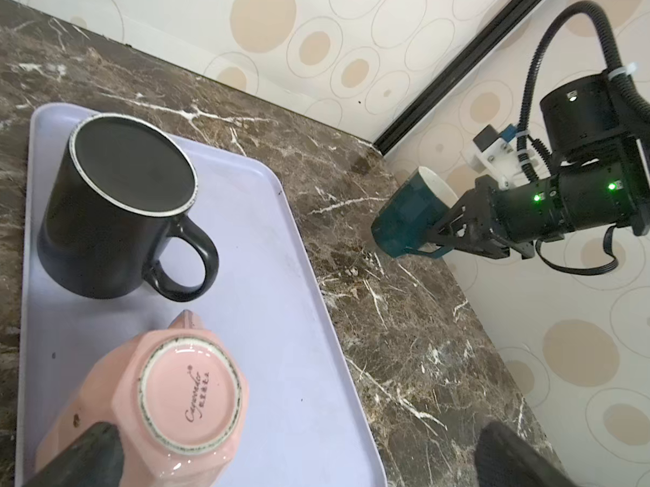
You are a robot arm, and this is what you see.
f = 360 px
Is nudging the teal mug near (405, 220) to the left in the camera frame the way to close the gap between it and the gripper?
yes
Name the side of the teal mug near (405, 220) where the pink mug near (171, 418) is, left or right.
left
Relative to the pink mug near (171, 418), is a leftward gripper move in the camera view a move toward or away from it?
toward
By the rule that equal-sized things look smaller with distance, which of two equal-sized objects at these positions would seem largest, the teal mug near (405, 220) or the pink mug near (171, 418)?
the pink mug
